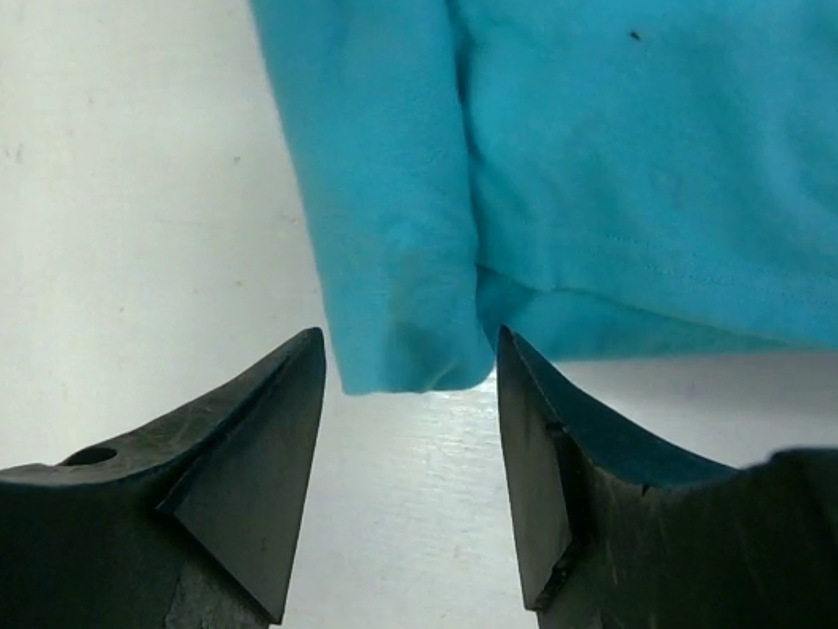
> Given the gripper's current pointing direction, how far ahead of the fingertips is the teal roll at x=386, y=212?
Around 4.7 cm.
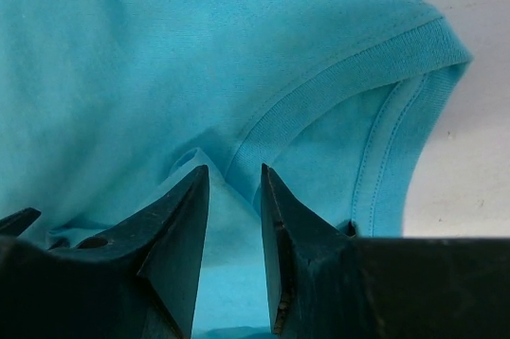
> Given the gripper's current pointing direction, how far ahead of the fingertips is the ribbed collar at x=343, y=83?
Around 2.7 cm.
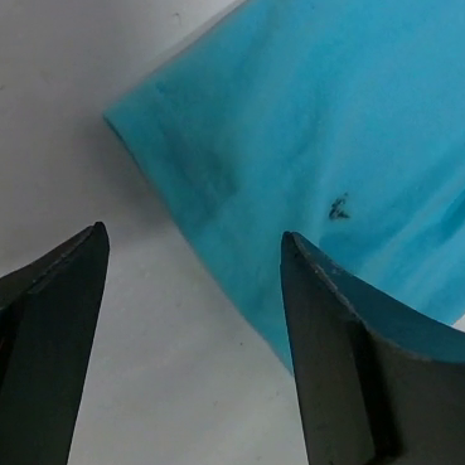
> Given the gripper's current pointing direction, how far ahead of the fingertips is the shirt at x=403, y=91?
Around 7.6 cm.
